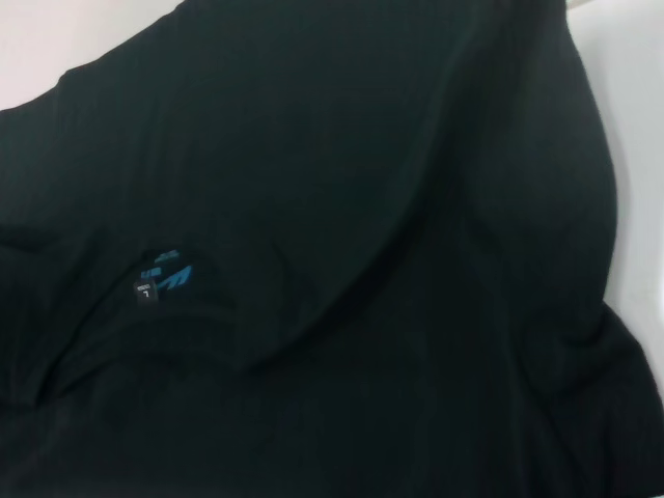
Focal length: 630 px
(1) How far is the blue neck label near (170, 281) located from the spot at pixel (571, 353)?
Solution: ~9.1 in
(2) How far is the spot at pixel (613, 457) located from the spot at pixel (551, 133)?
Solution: ~5.2 in
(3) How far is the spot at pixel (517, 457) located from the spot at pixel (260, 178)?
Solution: ~8.3 in
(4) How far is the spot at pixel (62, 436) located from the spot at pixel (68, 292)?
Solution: ~4.1 in
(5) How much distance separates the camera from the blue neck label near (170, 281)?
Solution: ~14.3 in
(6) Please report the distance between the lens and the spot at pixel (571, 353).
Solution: ~8.6 in
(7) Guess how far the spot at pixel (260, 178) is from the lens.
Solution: ~14.2 in
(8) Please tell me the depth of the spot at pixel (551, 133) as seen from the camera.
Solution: ~10.4 in
